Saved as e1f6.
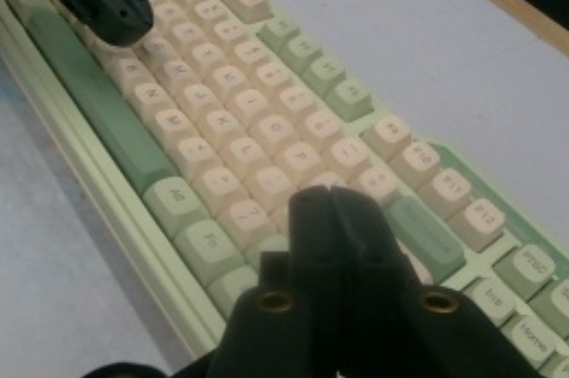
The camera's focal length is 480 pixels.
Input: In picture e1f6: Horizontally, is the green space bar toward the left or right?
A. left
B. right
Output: A
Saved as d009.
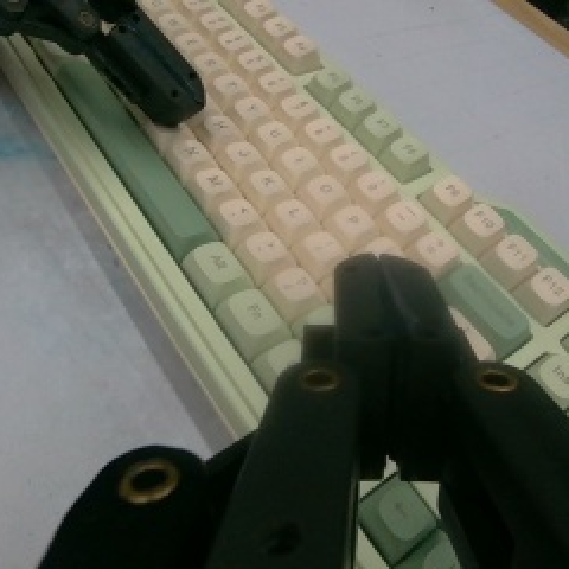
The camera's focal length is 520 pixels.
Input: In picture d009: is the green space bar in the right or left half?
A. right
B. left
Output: B
